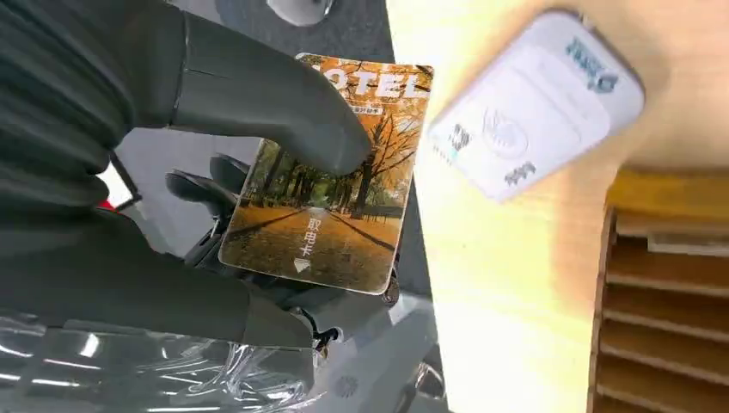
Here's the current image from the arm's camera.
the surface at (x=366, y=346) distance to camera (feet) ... 5
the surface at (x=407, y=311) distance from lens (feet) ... 6
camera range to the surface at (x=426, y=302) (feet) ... 6
